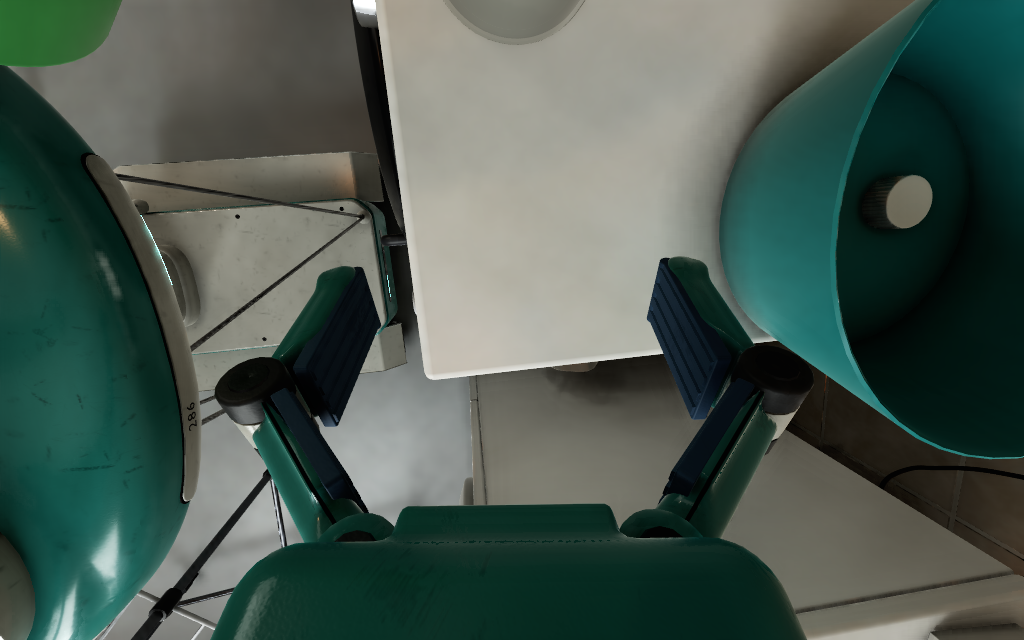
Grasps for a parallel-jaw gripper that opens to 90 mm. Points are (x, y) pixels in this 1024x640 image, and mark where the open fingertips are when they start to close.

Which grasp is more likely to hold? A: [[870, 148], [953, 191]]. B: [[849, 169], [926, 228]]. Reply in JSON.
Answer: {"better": "B", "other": "slips"}

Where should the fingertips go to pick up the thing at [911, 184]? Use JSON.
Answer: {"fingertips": [[881, 243], [891, 161]]}

